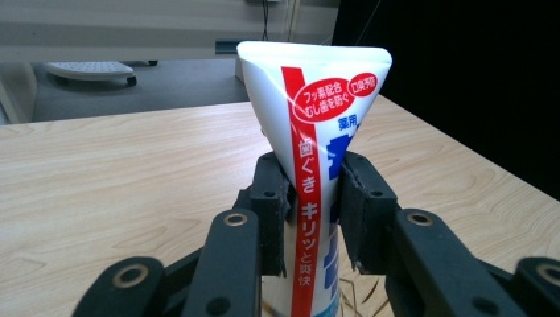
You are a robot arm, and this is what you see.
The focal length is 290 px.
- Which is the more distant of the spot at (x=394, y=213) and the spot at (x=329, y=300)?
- the spot at (x=329, y=300)
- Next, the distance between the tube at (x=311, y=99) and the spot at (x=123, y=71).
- 1.82 m
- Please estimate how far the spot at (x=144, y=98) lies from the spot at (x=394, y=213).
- 1.73 m
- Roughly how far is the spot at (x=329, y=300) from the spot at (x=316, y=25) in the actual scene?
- 1.54 m
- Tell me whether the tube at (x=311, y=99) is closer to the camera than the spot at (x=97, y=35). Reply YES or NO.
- YES
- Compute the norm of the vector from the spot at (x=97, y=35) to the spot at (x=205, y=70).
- 0.96 m
